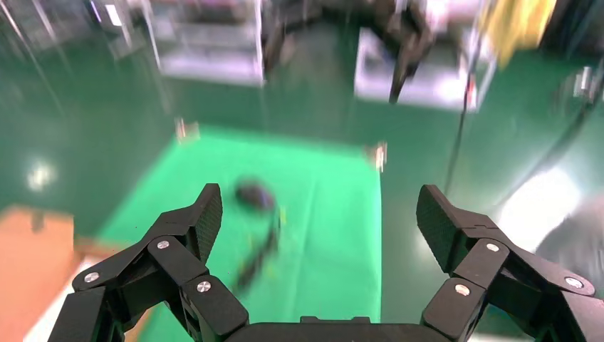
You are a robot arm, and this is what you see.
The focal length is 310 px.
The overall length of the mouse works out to 0.091 m.
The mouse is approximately 0.053 m in width.
